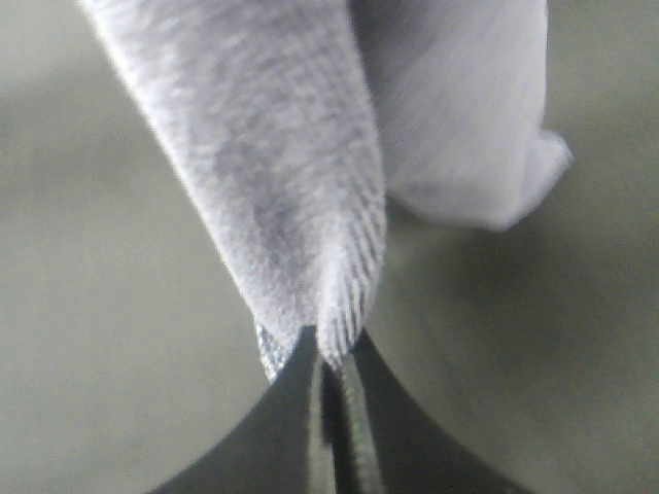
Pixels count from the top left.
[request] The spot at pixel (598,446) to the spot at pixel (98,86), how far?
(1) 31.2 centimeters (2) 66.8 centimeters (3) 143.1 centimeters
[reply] (1)
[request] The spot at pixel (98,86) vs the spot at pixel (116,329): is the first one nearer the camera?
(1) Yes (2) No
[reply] (2)
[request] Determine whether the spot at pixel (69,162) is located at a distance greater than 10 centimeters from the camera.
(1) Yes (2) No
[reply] (1)
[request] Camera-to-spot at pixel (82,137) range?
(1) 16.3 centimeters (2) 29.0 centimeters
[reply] (2)
